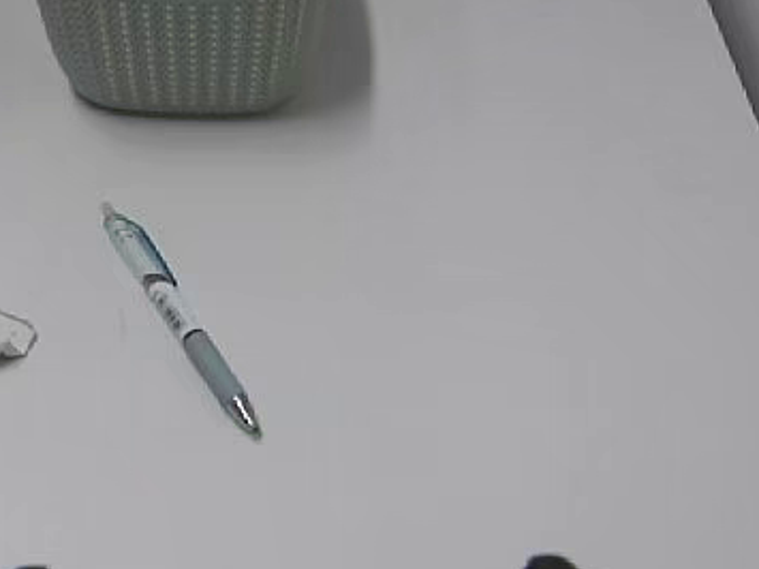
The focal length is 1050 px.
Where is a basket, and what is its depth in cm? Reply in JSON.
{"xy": [189, 33], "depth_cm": 49.2}
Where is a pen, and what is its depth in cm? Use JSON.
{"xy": [127, 236], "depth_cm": 47.9}
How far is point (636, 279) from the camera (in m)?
0.49
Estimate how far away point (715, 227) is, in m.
0.52
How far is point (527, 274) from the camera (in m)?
0.49
